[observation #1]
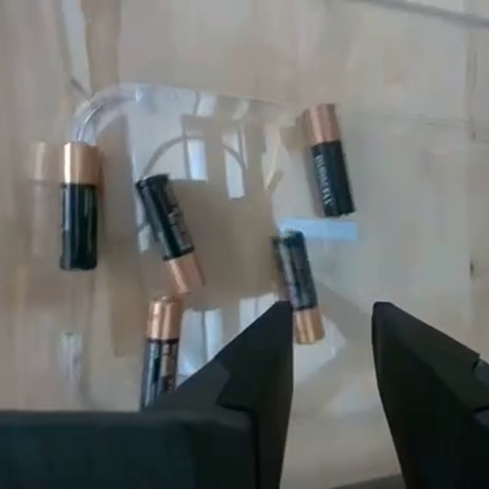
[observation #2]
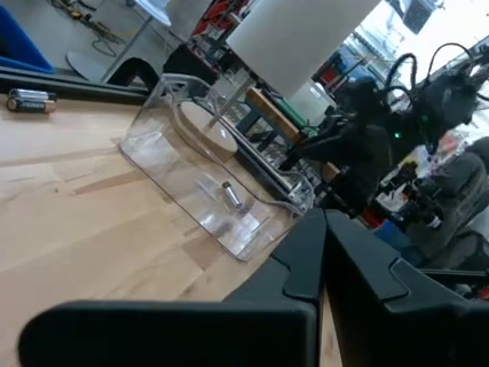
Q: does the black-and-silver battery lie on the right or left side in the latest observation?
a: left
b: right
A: a: left
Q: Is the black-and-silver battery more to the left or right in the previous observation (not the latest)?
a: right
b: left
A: a: right
